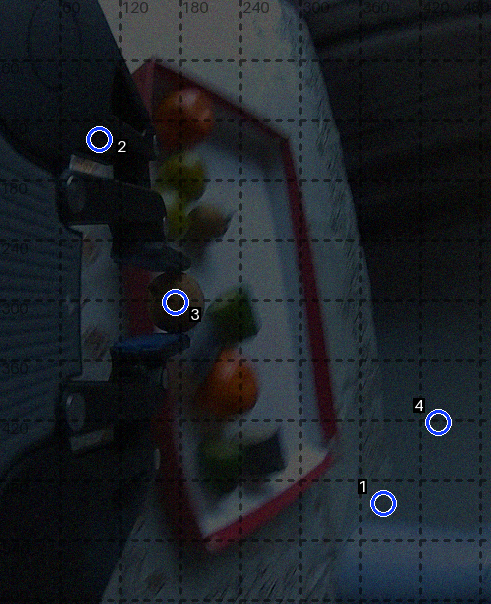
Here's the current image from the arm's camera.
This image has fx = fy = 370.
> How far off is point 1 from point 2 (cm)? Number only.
65.6
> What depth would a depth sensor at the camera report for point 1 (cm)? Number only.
53.7
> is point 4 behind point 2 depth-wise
Yes
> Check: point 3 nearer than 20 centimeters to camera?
Yes
